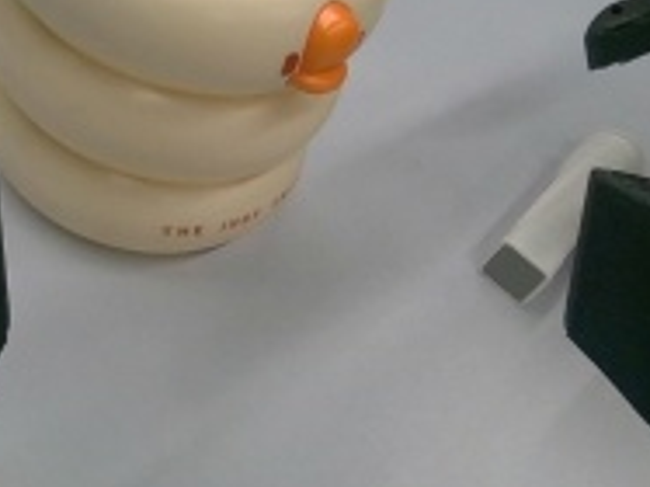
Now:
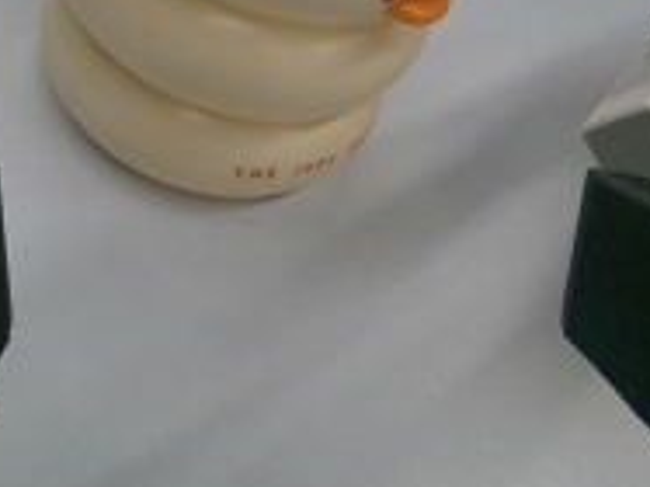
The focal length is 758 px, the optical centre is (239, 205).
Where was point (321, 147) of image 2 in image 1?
[245, 203]
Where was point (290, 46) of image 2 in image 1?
[204, 116]
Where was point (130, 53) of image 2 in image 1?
[58, 126]
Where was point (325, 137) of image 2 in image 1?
[248, 194]
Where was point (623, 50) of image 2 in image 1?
[540, 92]
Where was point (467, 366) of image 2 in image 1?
[392, 403]
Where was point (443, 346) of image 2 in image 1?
[369, 384]
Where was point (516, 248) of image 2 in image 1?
[438, 287]
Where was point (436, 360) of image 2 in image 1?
[362, 398]
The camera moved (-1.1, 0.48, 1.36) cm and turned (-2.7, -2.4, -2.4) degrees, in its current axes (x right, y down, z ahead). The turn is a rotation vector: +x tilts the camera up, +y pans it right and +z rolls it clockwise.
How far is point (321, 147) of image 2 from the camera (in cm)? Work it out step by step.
Same point in image 1: (245, 203)
Lens distortion: small
With the camera's turn undone = (245, 203) rotated by (2.7, 2.4, 2.4) degrees = (278, 168)
Parallax in x = 278 - 321 = -43 px
Pixels from centre = 278 - 239 = 39 px
Depth = (focal length × move right - pixels from centre × move ahead) / parallax = (758 × (-1.1) - 39 × 1.36) / (-43) = (-833.8 - 53.04) / (-43) = -886.84 / (-43) = 20.6 cm
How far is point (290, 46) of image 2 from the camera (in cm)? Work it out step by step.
Same point in image 1: (204, 116)
Lens distortion: small
With the camera's turn undone = (204, 116) rotated by (2.7, 2.4, 2.4) degrees = (240, 79)
Parallax in x = 240 - 290 = -50 px
Pixels from centre = 240 - 239 = 1 px
Depth = (focal length × move right - pixels from centre × move ahead) / parallax = (758 × (-1.1) - 1 × 1.36) / (-50) = (-833.8 - 1.36) / (-50) = -835.16 / (-50) = 16.7 cm
